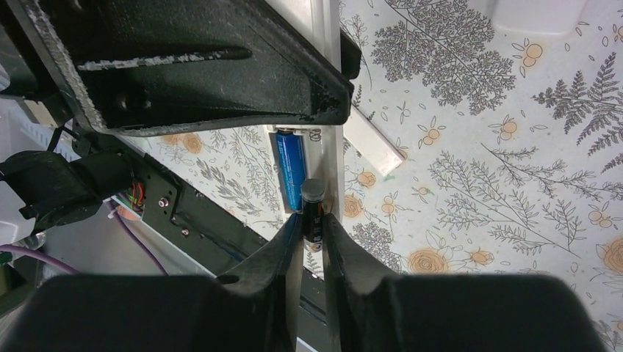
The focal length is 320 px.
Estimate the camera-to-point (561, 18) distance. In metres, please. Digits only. 0.217
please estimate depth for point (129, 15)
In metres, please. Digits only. 0.091
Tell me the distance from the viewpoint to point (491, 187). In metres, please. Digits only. 0.291
